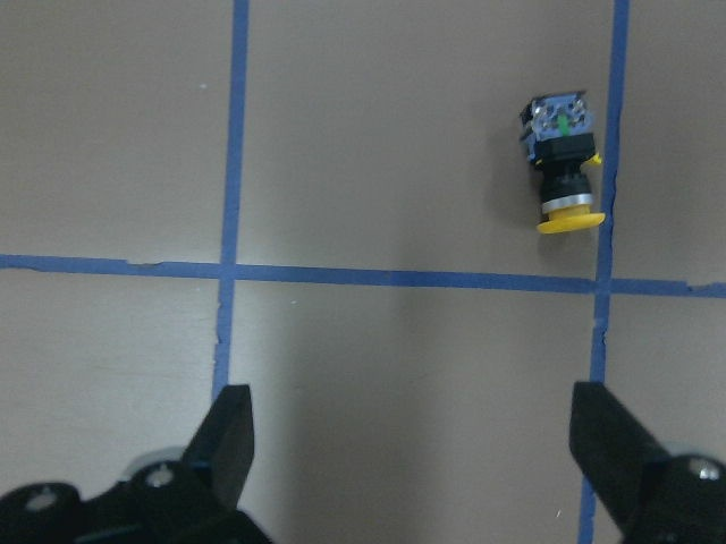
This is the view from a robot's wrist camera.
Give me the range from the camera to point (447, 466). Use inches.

13.4 inches

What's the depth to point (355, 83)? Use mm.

336 millimetres

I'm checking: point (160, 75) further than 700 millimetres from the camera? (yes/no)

no

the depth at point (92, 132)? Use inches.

13.2 inches

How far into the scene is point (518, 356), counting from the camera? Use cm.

33.9 centimetres

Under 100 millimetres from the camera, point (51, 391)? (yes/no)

no

